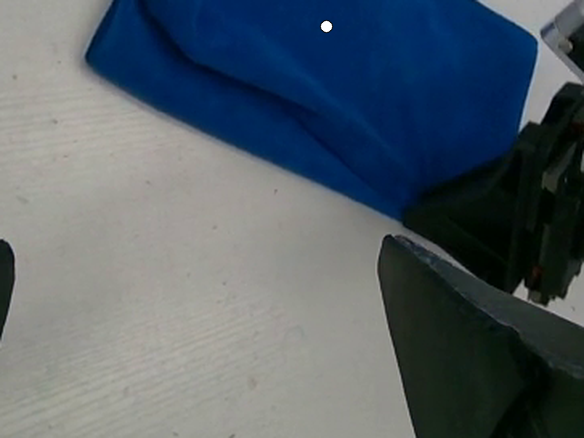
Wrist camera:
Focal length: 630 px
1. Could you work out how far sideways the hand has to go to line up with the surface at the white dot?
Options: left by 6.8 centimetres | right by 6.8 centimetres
right by 6.8 centimetres
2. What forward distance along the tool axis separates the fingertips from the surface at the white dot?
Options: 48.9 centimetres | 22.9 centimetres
22.9 centimetres
